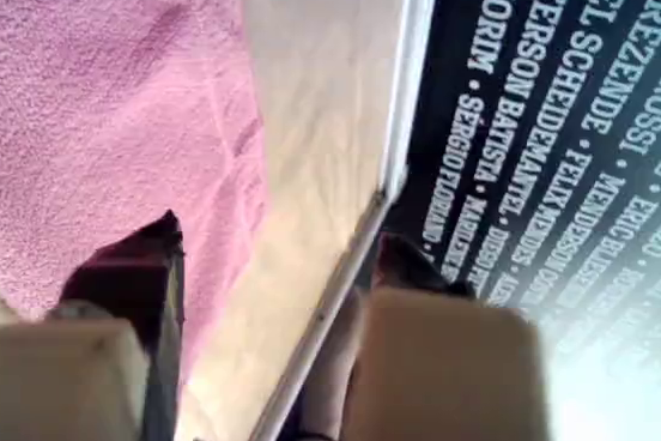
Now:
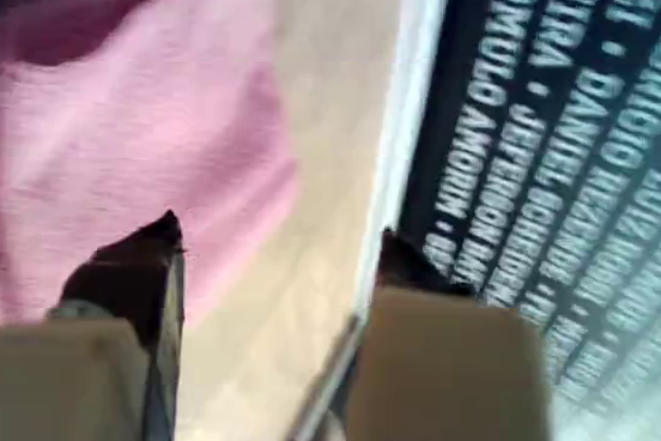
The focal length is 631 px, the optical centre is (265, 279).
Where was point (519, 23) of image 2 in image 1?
out of view
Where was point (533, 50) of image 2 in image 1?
out of view
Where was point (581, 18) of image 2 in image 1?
out of view
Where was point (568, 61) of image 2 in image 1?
out of view
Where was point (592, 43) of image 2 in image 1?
out of view
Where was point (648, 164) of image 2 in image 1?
out of view
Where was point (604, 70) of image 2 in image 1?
out of view
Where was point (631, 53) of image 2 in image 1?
out of view
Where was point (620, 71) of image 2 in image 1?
out of view
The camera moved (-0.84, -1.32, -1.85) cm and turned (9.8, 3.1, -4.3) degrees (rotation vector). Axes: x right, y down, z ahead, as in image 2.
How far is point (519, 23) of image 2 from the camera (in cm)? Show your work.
Same point in image 1: out of view, so can't triangulate
Depth ≈ 52.3 cm
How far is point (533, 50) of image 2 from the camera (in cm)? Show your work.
Same point in image 1: out of view, so can't triangulate
Depth ≈ 53.4 cm
